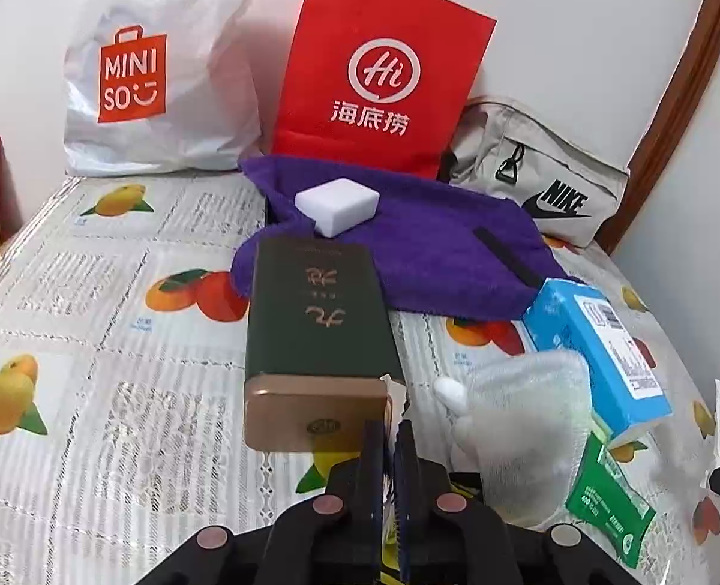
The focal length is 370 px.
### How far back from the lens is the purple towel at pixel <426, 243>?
399 millimeters

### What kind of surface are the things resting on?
They are on a table covered with a pale cloth printed with fruit and newspaper-like text.

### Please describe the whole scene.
A table with a patterned cover holds a mix of items, including a dark box with a copper-coloured end, a purple cloth with a white block on it, a blue and white box and a green packet. Along the back are a white MINISO bag, a red bag with white lettering and a pale Nike bag. Black gripper fingers reach in from the bottom of the view.

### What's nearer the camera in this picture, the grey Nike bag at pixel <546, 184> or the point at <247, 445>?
The point at <247, 445>

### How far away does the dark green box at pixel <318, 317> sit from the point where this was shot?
192 millimeters

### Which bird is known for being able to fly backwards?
The hummingbird

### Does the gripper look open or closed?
Closed, or nearly so

